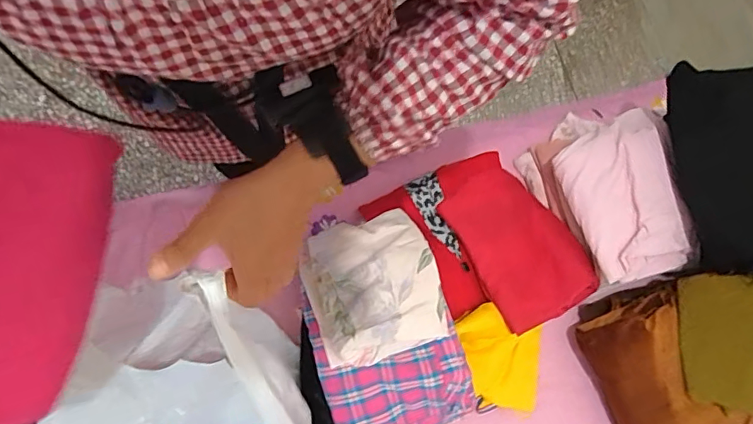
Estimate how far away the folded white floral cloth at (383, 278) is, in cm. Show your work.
Opposite edges: (342, 222), (388, 357)
Physical size ≈ 18.9 cm
Apparent size = √((388 − 342)² + (357 − 222)²) = 143 px
Focal length ≈ 500 px
Distance from the camera = focal length × physical size / apparent size = 500 × 18.9 / 143 = 66.1 cm
